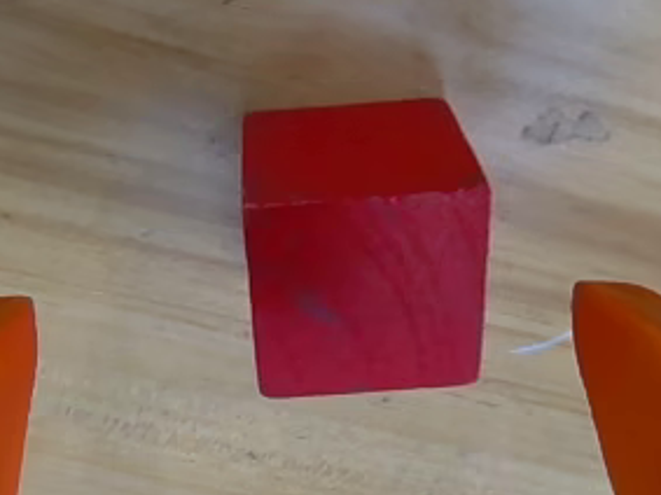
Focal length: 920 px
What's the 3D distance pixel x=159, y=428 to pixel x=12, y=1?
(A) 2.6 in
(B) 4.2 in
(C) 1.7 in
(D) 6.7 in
(B)

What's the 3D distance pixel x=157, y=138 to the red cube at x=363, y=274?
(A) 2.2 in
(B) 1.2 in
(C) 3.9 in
(A)

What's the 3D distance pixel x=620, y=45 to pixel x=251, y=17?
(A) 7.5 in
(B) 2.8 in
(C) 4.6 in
(B)

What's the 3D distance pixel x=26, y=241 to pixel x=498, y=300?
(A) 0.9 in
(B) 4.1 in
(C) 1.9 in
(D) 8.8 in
(B)

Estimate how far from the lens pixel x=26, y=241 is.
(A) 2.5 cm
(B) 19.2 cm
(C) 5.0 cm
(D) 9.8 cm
(B)

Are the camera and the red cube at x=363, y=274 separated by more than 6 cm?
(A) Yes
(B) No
(A)

